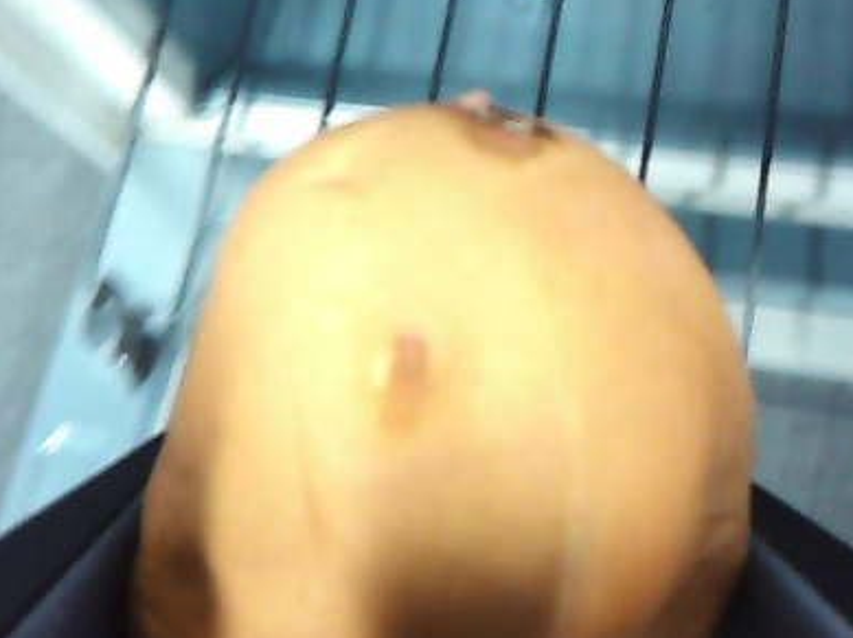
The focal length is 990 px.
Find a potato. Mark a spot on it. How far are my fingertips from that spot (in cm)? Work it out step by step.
Where the fingertips would meet: pixel (431, 450), depth ≈ 13.4 cm
Potato: pixel (446, 448), depth ≈ 7.6 cm
Ahead = object depth − fingertip depth = 7.6 − 13.4 = -5.8 cm
Right of the fingertips ≈ 0.1 cm
Down from the fingertips ≈ -1.1 cm
Straight-line distance = √(ahead² + right² + down²) = √((-5.8)² + 0.1² + (-1.1)²) = 5.9 cm
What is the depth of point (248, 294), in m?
0.085
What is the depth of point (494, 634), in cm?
7.6
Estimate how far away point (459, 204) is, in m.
0.082
